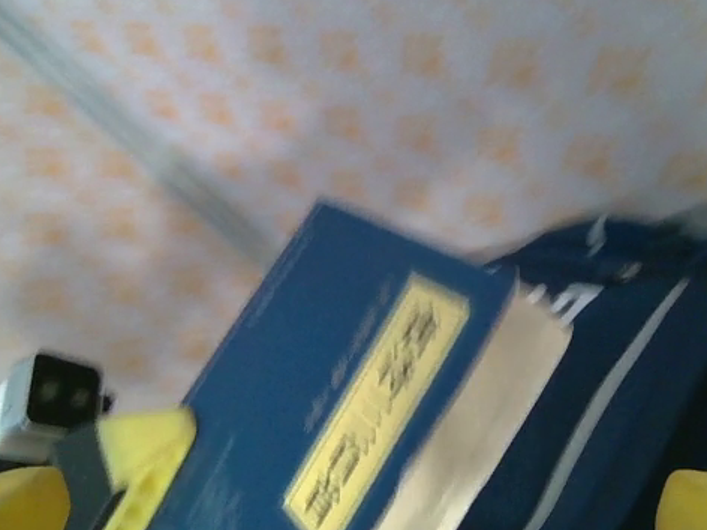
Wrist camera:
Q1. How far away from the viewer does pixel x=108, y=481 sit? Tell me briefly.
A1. Relative to the camera, pixel x=108, y=481 sits at a depth of 229 mm.

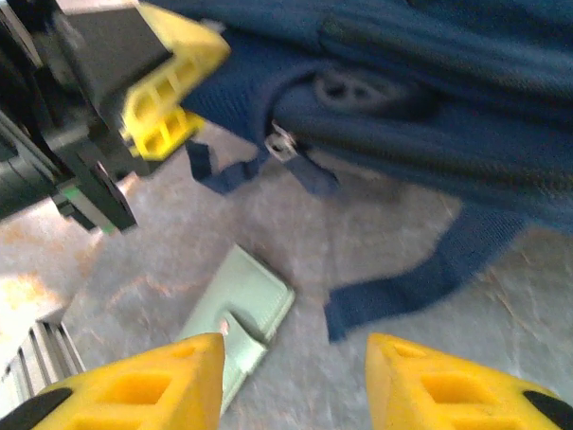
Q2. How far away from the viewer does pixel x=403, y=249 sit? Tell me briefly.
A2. Relative to the camera, pixel x=403, y=249 sits at a depth of 227 mm.

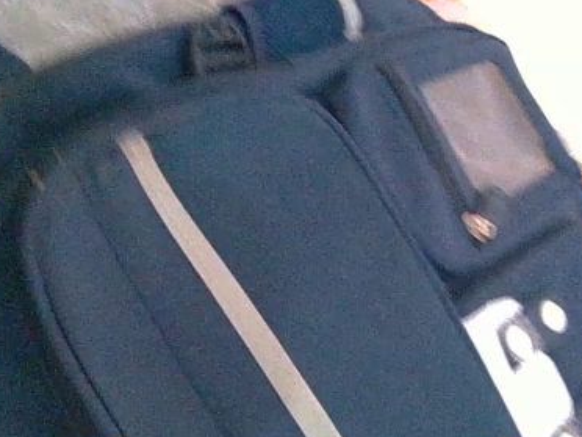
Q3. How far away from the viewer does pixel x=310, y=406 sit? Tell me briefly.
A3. Relative to the camera, pixel x=310, y=406 sits at a depth of 217 mm.

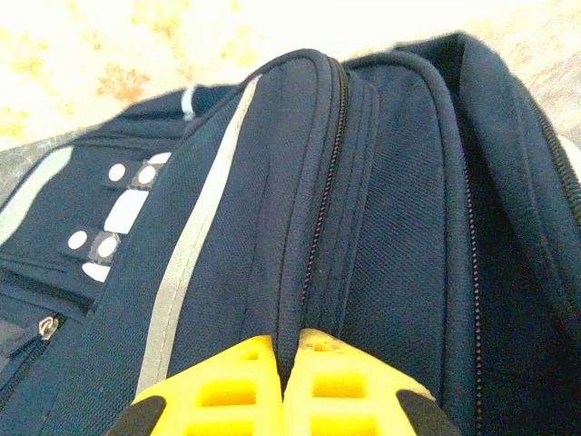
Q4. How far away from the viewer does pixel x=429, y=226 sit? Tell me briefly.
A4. Relative to the camera, pixel x=429, y=226 sits at a depth of 105 mm.

